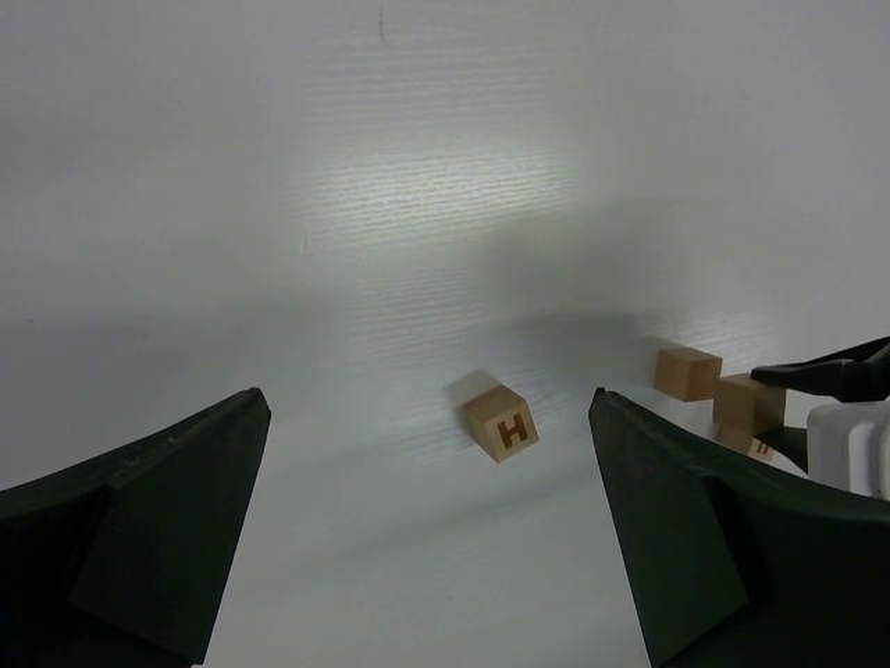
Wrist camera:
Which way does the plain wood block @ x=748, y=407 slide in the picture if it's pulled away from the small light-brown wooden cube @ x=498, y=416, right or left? Right
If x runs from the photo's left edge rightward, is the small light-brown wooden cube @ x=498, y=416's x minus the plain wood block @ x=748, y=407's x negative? Yes
